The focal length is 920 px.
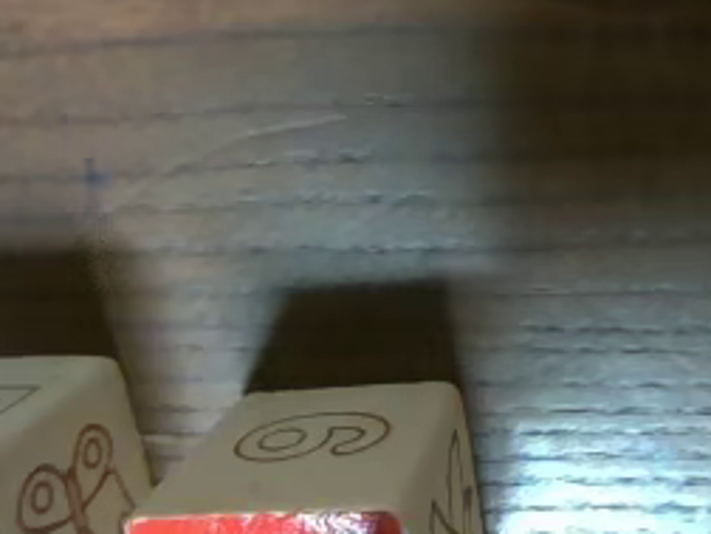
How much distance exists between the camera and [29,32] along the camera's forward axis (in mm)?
118

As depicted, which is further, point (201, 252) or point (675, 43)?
point (201, 252)

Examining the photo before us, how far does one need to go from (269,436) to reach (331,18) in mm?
48

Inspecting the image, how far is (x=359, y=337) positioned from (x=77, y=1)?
0.050 meters

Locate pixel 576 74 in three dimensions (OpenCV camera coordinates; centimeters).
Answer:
(2.5, -2.1, 10.0)

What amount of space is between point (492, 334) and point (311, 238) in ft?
0.081

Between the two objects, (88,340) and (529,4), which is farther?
(88,340)

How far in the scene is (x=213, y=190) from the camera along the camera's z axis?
11.7 cm

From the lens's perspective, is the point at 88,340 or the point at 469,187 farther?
the point at 88,340

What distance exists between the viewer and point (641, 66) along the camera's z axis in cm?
9.8

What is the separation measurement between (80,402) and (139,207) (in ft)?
0.081

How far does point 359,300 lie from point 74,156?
0.038m

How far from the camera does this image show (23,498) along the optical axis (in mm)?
108

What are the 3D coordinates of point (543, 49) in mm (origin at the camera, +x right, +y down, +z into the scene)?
(21, -24, 101)

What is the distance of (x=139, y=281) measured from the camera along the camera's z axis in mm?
124

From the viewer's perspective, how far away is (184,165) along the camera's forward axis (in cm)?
11.7

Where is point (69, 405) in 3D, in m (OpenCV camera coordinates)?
(-0.033, 0.017, 0.118)

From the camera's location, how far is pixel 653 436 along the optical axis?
109 millimetres

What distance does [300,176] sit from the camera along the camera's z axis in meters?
0.113

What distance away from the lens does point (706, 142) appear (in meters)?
0.098
